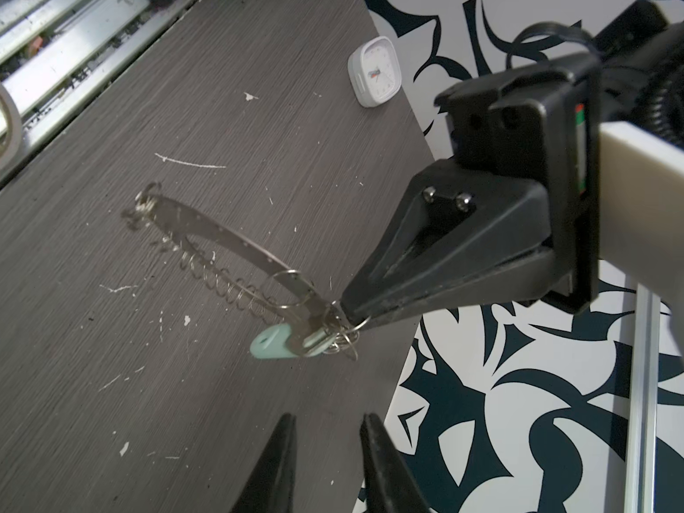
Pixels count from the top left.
Q: Quick check: how far is point (80,308) from point (494,123), in meters? A rough figure will do. Number only.
A: 0.36
Q: How far is point (384,81) to point (631,438), in meters? A rough figure will do. Number only.
A: 0.67
Q: Along the viewing direction, how far away is point (631,438), in meters? A rough figure will do. Number only.
A: 0.47
Q: Please determine how far apart point (2,211) and point (399,211) are. Use meters. A rough figure will do. Number only.
A: 0.32
Q: Guess how far point (494,123) is from the lens. Use meters. A rough figure will do. Number only.
A: 0.11
Q: How far is point (399,211) from me, looking through this camera, in meters? A rough figure will do. Number only.
A: 0.15
Q: Is point (80,308) further back in the scene than point (384,81)? True or false?
A: false
Q: Please report the distance between the lens and point (2,211). Use meters. A rough figure will do. Number only.
A: 0.23
